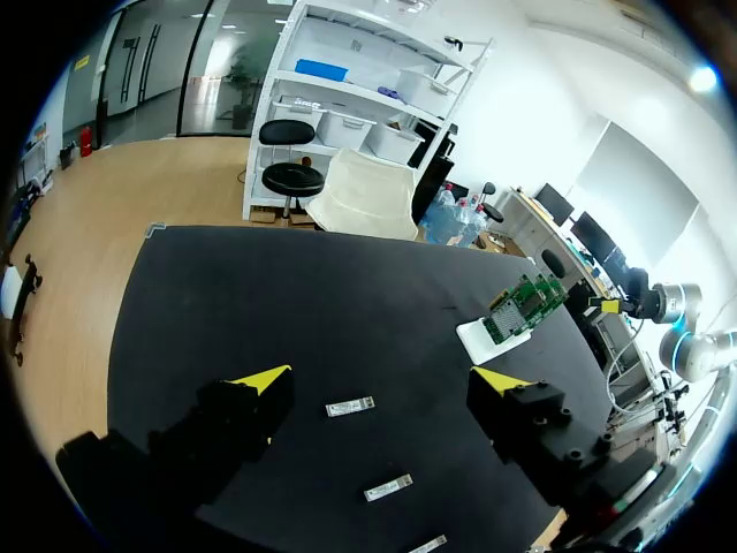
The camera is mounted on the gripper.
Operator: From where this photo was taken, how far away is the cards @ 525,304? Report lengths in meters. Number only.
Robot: 0.327
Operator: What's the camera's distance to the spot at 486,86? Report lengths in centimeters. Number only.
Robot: 155.6
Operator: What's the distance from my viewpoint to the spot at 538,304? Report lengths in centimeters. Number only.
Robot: 30.8
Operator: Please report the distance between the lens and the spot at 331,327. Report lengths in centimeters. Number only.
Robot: 31.3
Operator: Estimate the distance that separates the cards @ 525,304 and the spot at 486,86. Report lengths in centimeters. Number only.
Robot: 236.3
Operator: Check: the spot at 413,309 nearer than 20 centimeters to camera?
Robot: no
